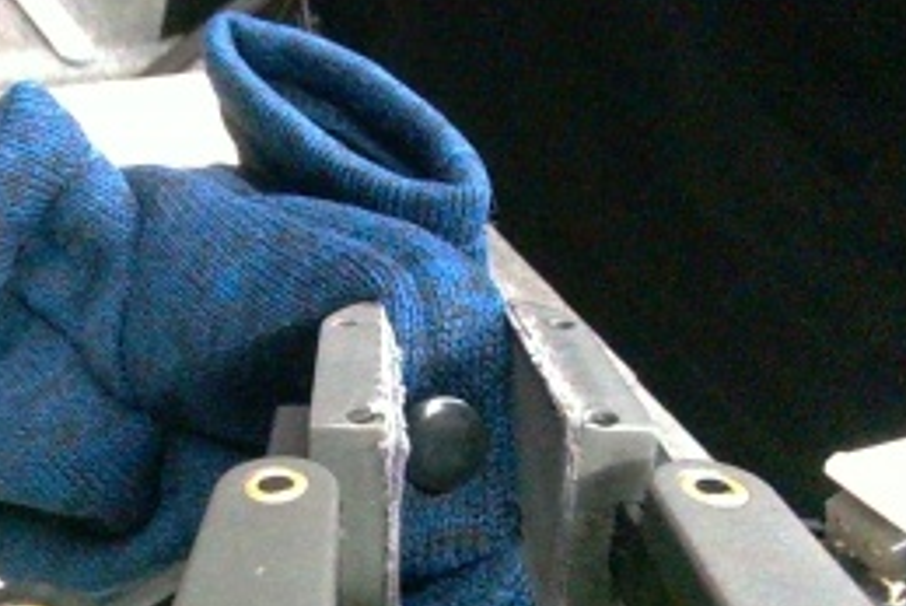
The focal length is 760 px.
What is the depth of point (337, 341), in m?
0.09
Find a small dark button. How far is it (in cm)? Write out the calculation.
Position in the image: (446, 436)
Endpoints: (446, 397), (446, 492)
Span in pixels = 492 - 397 = 95 px
Real span: about 1.3 cm
Depth = focal length * real span / span in pixels = 760 * 1.3 / 95 = 10.4 cm
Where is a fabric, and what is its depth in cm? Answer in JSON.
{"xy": [166, 355], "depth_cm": 11.4}
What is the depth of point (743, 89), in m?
1.19
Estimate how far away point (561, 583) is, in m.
0.08
